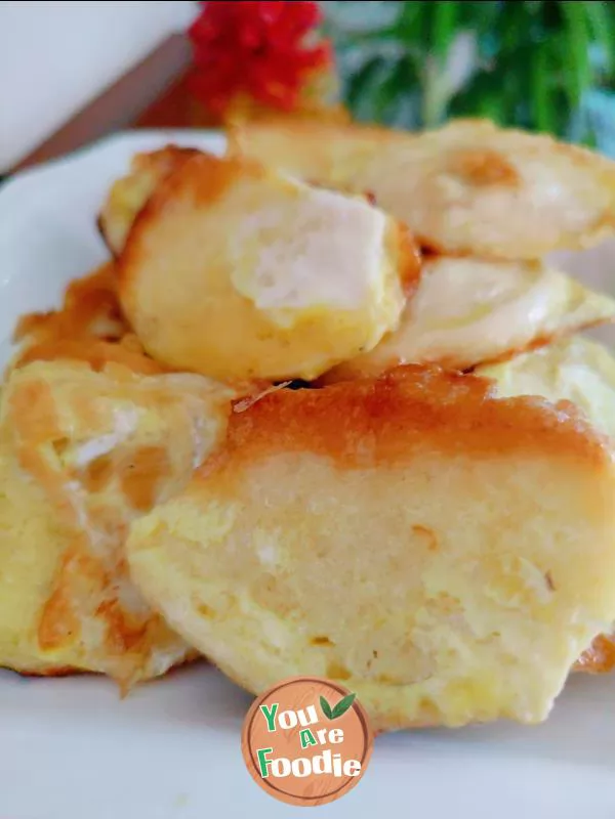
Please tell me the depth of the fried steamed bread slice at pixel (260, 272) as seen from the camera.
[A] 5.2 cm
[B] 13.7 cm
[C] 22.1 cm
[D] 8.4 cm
C
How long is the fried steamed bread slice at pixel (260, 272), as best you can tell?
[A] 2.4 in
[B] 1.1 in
A
